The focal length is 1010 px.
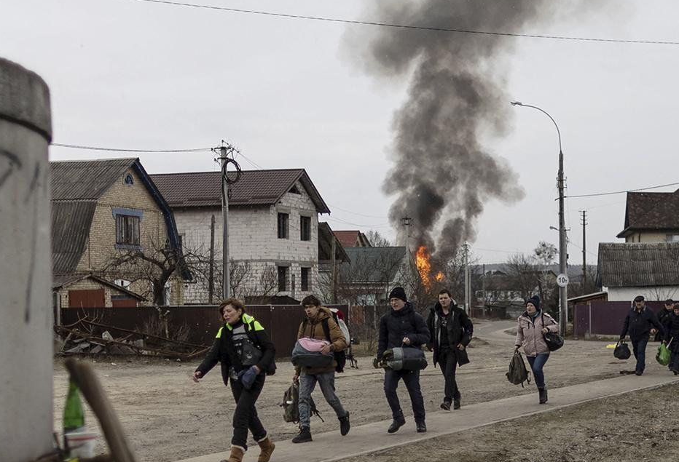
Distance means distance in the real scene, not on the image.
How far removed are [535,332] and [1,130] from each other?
38.1ft

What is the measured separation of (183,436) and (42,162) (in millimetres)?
8752

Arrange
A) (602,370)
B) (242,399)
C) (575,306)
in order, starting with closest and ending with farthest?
(242,399) → (602,370) → (575,306)

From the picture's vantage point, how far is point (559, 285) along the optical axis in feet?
127

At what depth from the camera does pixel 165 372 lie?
24.0 meters

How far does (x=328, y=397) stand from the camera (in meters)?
11.2

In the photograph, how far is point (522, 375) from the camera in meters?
14.6

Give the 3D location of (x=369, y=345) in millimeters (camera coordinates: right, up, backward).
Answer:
(997, -3773, -33443)

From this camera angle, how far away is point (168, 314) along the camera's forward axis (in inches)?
1132

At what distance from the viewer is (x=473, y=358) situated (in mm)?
30488

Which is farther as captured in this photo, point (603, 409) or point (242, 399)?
point (603, 409)

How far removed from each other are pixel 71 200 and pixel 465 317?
26.6m

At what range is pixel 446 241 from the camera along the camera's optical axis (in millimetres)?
51618

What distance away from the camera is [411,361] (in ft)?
37.7

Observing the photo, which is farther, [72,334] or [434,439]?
[72,334]

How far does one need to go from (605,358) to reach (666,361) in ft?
26.1

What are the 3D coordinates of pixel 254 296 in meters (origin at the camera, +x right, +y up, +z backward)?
(-3.49, -2.70, -41.67)

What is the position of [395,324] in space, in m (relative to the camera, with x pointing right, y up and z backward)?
(0.65, -1.10, -11.89)

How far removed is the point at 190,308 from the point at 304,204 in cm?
2302

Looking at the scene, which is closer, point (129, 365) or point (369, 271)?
point (129, 365)

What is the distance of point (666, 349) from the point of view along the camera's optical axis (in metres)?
19.8

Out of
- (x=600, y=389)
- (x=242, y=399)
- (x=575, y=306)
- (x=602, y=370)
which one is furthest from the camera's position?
(x=575, y=306)

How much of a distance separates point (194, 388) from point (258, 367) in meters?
10.7
